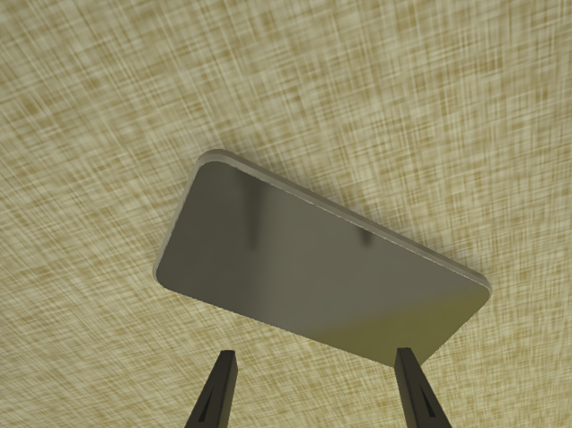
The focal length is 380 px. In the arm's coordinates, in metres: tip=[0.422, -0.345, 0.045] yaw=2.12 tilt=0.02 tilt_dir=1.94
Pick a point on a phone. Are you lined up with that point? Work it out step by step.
Phone: at (311, 265)
Where the gripper would land: (313, 288)
Offset right in the picture ≈ -0.001 m
Offset up in the picture ≈ 0.014 m
Picture right, in the arm's axes = (cos(yaw), sin(yaw)) = (cos(2.12), sin(2.12)) = (-0.522, 0.853)
Picture up, in the arm's axes = (-sin(yaw), cos(yaw)) = (-0.853, -0.522)
Move = offset right × picture right + offset up × picture up = -0.001 × (-0.522, 0.853) + 0.014 × (-0.853, -0.522) = (-0.011, -0.008) m
Target = tip + move = (0.422, -0.345) + (-0.011, -0.008) = (0.411, -0.353) m
Length of the move = √((-0.011)² + (-0.008)²) = 0.014 m
Lined up (within 0.02 m)? 0.014 < 0.02, so yes
